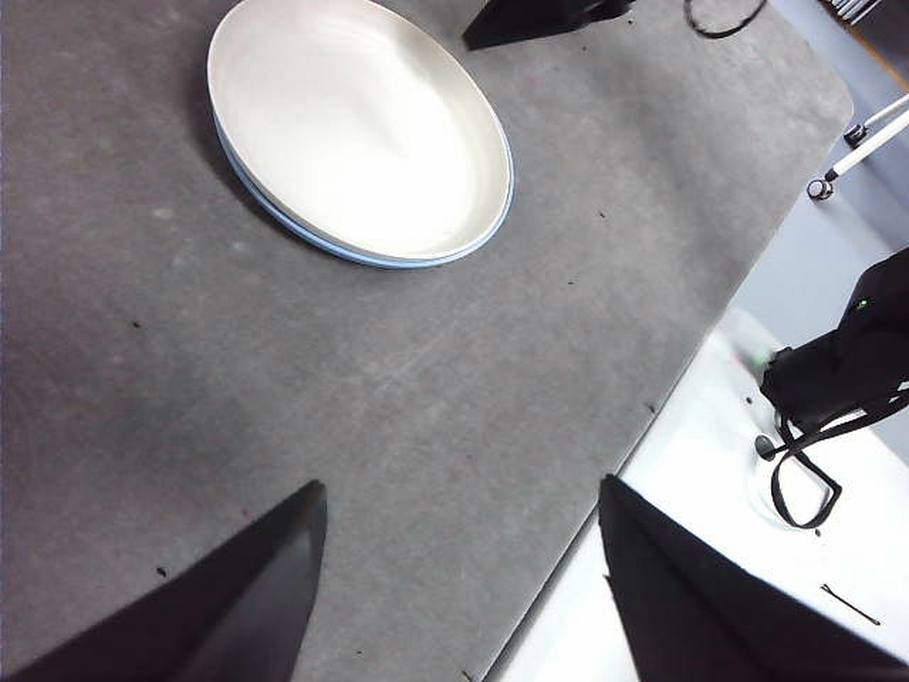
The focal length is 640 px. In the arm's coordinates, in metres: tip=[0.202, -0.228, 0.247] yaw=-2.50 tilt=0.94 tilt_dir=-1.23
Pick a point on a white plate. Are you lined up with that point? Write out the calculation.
White plate: pixel (357, 130)
Spot straight below the gripper: (289, 629)
Error right in the image: about 0.001 m
Error up in the image: about 0.310 m
Image right, in the arm's axes = (cos(yaw), sin(yaw)) = (cos(-2.50), sin(-2.50)) = (-0.801, -0.598)
Image up, in the arm's axes = (-sin(yaw), cos(yaw)) = (0.598, -0.801)
Move = error right * image right + error up * image up = 0.001 * (-0.801, -0.598) + 0.310 * (0.598, -0.801) = (0.185, -0.249) m
Target = tip + move = (0.202, -0.228) + (0.185, -0.249) = (0.387, -0.477) m
Distance to move = sqrt(0.185^2 + (-0.249)^2) = 0.310 m
Lined up (within 0.02 m)? 0.310 >= 0.02, so no
